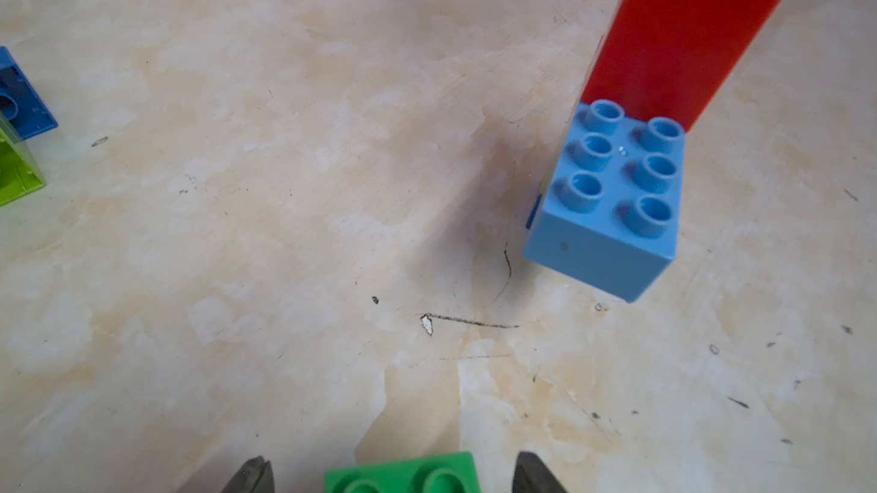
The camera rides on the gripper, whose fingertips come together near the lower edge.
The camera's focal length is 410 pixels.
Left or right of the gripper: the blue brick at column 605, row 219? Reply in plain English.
Right, that's it.
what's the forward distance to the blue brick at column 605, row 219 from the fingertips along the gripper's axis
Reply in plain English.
3.0 centimeters ahead.
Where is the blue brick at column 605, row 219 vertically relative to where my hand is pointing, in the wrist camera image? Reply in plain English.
Target offset 4.9 centimeters up.
